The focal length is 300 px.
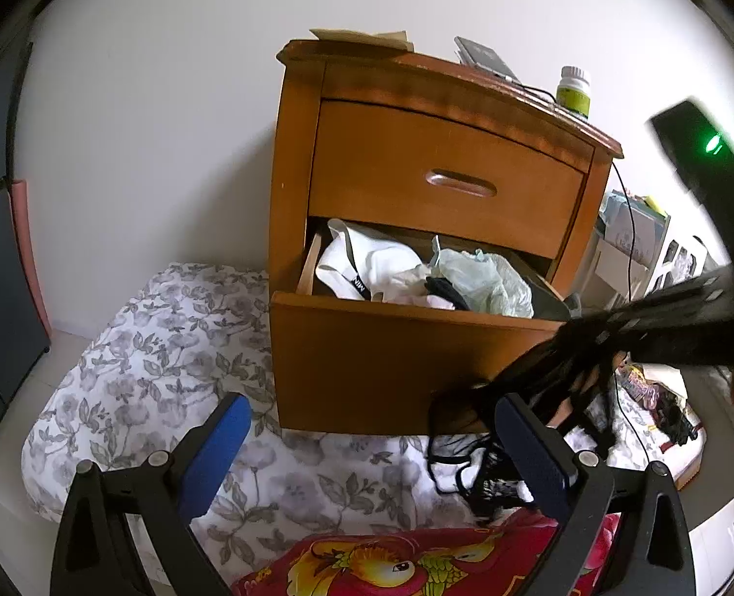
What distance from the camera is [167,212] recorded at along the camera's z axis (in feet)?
2.316

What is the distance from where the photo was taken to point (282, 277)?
39.7 centimetres

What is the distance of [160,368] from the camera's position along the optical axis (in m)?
0.429

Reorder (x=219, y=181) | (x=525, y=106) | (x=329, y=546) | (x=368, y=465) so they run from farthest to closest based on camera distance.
(x=219, y=181) → (x=368, y=465) → (x=525, y=106) → (x=329, y=546)

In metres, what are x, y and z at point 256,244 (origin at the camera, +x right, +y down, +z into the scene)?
(-0.302, -0.149, 0.771)

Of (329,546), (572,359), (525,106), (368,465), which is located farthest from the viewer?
(368,465)

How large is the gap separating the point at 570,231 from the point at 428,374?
339 mm

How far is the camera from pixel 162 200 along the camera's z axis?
2.251 ft

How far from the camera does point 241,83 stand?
55.0cm

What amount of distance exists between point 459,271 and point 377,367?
5.27 inches

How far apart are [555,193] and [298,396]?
0.418m

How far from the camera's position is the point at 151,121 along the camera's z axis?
563 mm

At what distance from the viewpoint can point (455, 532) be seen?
225 millimetres

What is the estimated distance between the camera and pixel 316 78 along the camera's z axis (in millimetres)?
268

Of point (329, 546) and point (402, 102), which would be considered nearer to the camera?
point (329, 546)

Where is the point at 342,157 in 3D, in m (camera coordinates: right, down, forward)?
(-0.030, -0.167, 0.327)

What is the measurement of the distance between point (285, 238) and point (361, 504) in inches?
13.92

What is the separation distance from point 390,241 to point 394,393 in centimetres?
23.4

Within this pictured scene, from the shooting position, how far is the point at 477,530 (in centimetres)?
23.9

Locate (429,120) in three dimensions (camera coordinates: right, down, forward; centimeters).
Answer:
(7.3, -21.2, 30.5)

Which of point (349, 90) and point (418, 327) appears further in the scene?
point (349, 90)

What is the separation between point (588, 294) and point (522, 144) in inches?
32.85

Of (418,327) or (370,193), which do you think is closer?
(418,327)
